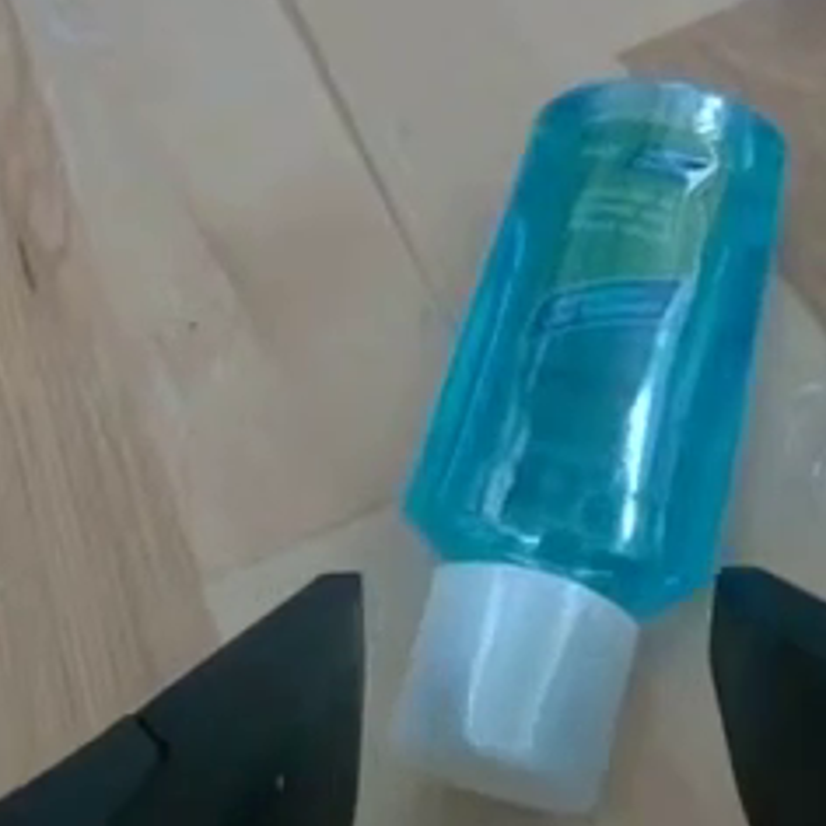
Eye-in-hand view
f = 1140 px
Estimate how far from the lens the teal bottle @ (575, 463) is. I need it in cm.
12.2 cm
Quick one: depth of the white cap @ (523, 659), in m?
0.113 m
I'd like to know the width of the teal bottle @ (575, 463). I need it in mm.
34 mm
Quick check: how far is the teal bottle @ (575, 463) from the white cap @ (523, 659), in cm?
2.2 cm
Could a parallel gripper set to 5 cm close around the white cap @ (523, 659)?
Yes
